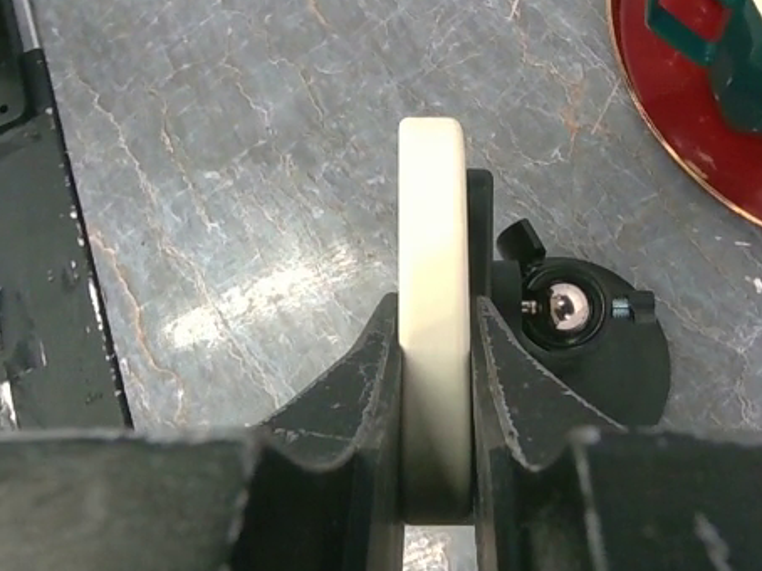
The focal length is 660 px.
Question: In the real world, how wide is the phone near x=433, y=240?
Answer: approximately 0.012 meters

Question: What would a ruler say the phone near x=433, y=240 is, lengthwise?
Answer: approximately 0.065 meters

